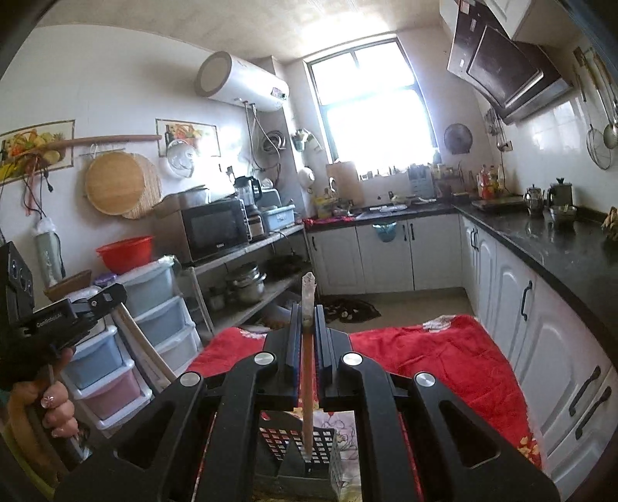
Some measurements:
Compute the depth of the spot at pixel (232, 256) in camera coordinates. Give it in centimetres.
122.4
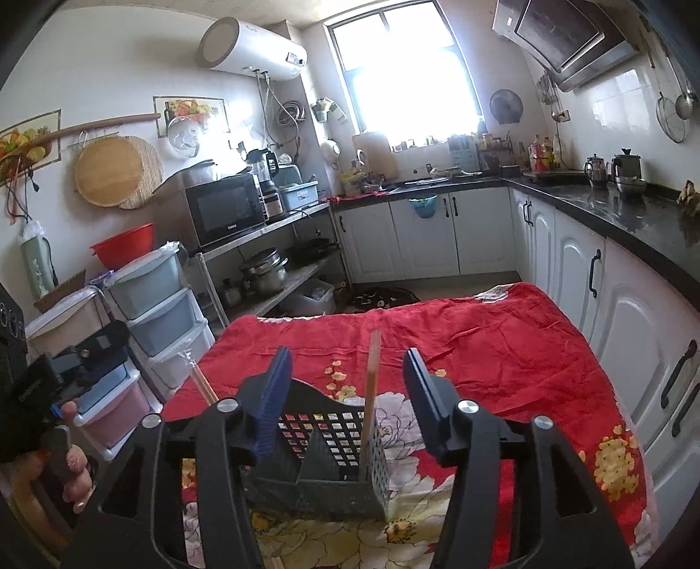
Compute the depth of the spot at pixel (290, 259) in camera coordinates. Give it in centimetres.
182.4
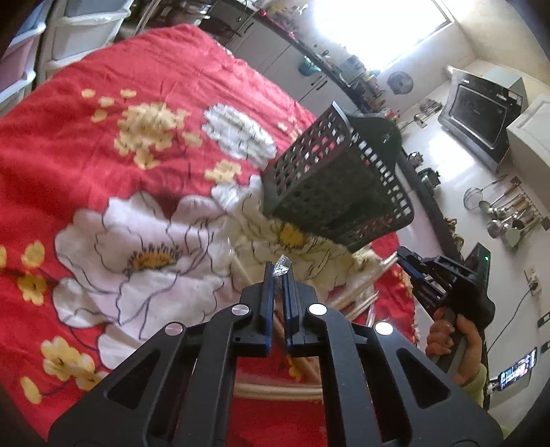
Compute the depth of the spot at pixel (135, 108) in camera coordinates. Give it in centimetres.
15.6
